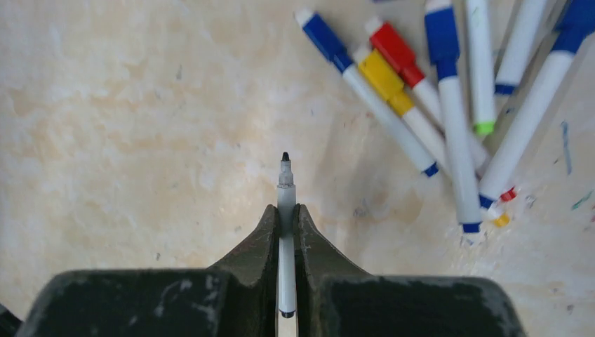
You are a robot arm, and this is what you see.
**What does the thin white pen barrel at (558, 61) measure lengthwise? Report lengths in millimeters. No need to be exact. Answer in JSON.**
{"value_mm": 68}

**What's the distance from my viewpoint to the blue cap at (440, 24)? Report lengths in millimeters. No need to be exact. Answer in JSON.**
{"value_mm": 140}

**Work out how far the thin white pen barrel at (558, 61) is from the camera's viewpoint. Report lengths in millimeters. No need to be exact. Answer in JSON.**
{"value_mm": 126}

